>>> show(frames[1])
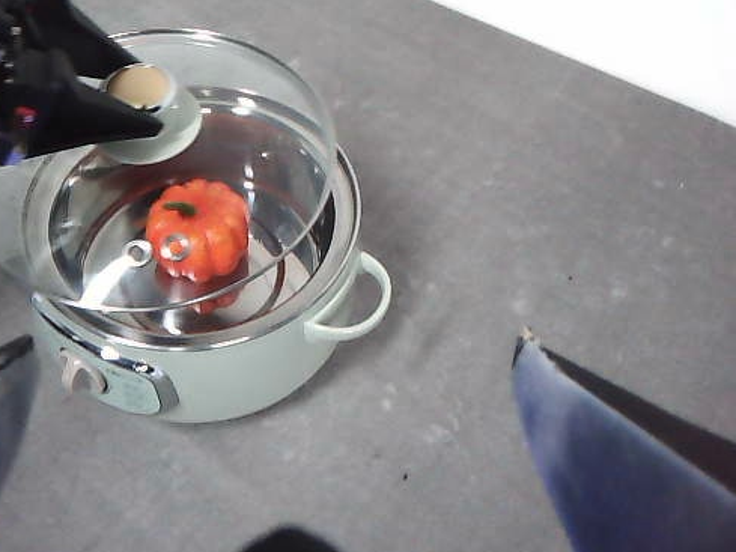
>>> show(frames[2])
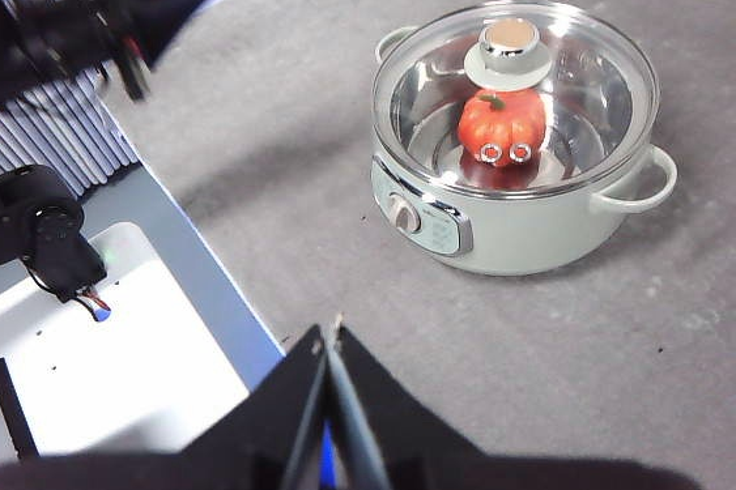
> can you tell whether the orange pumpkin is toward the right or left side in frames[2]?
Right.
